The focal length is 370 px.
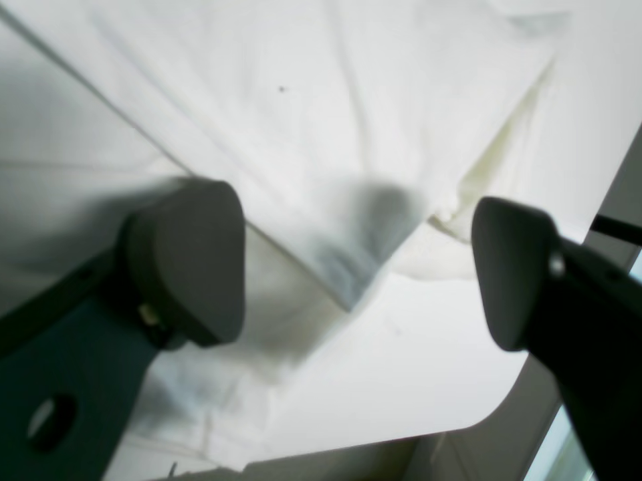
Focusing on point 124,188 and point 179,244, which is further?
point 124,188

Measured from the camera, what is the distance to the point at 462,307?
0.212 meters

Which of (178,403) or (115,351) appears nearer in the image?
(115,351)

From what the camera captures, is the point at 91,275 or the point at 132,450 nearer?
the point at 91,275

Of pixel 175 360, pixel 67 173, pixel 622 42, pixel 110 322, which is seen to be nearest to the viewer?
pixel 110 322

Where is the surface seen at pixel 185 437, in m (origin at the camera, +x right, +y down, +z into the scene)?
(-0.053, 0.079, 0.150)

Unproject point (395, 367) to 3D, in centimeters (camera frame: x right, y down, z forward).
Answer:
(4.2, 7.1, 20.2)

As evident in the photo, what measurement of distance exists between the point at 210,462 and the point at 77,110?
0.466 feet

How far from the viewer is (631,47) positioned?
0.674 feet

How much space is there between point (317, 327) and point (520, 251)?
10.5 cm

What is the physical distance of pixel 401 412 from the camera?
221mm

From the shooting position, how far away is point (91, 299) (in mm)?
64

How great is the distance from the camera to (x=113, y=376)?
6.9 centimetres

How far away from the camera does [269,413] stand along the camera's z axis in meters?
0.168

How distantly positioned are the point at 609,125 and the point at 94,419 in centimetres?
29.3

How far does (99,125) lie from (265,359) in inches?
4.11

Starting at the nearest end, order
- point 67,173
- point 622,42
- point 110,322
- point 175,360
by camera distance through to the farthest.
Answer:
point 110,322, point 67,173, point 175,360, point 622,42

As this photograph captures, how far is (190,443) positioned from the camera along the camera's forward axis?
0.152 m

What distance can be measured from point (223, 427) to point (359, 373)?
2.73 inches

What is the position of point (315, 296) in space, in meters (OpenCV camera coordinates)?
(-0.002, 0.024, 0.155)

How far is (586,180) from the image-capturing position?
0.749 ft

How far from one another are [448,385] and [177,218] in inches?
8.65

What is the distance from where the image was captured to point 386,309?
0.181 meters
